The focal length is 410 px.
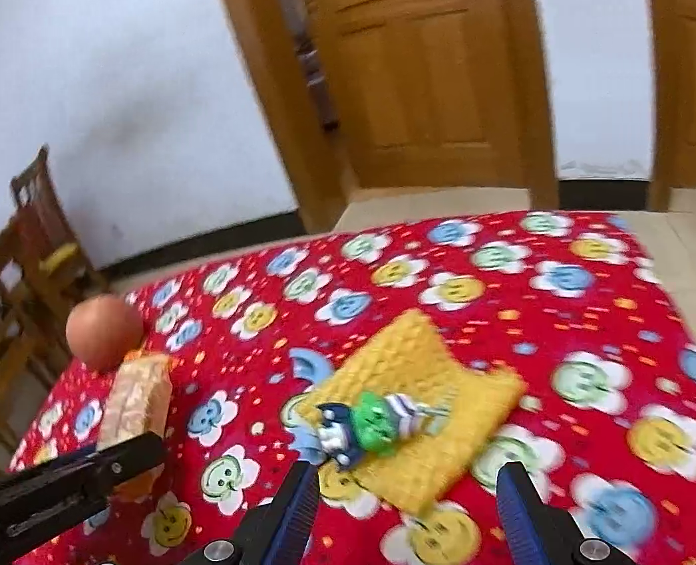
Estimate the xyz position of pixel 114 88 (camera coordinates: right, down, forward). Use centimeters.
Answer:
(-102.1, -88.1, 142.8)

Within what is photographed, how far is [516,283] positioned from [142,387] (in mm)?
237

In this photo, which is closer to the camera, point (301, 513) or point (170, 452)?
point (301, 513)

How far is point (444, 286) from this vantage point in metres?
0.266

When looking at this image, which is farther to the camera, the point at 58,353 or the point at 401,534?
the point at 58,353

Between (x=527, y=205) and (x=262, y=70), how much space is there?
1.074 metres

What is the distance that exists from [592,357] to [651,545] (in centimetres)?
10.3

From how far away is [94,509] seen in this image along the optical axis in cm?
11.5

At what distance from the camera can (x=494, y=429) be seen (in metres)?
0.154

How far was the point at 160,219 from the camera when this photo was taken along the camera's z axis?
6.064 feet

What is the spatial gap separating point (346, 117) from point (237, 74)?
556 millimetres

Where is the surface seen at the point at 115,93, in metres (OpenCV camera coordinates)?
(-1.021, -0.863, 1.442)

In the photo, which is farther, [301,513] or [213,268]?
[213,268]

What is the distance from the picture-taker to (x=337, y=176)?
1769 mm

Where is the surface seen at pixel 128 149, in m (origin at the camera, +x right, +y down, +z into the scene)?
(-1.006, -0.644, 1.624)

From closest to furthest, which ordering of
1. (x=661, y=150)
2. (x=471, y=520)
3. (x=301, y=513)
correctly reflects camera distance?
(x=301, y=513), (x=471, y=520), (x=661, y=150)

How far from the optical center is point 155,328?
14.07 inches

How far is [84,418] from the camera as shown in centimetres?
28.5

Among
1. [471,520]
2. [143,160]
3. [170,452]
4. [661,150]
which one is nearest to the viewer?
[471,520]

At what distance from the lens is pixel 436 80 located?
4.693 ft

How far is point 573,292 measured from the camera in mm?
225

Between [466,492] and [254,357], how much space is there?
0.548 ft

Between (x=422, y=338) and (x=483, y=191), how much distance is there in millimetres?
1531
